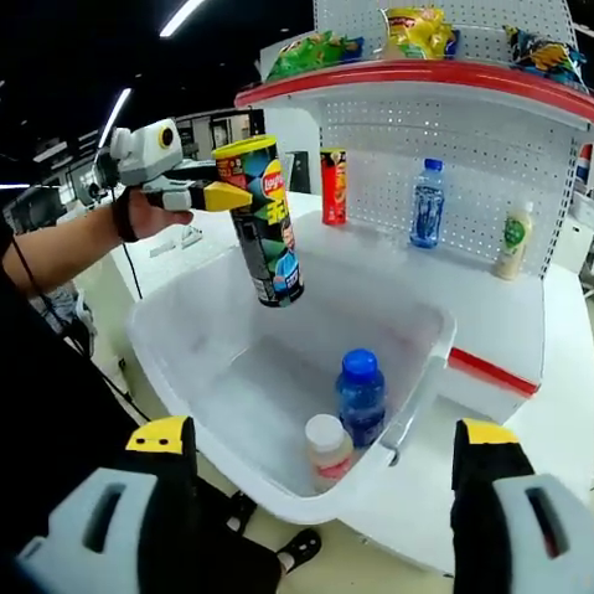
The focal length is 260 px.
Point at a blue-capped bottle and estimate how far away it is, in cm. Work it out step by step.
Pixel: (361, 396)
Opposite edges: (337, 399), (385, 399)
Apparent size = 385 - 337 = 48 px
True size ≈ 5.7 cm
Depth = focal length × true size / apparent size = 260 × 5.7 / 48 = 30.9 cm
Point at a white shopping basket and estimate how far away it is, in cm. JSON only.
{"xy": [216, 439], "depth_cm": 18.9}
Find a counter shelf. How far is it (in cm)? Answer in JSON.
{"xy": [501, 297], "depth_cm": 42.4}
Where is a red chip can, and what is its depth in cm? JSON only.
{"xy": [332, 185], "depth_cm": 63.1}
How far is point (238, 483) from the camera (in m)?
0.157
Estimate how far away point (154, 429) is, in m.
0.076
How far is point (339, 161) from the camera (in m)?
0.596
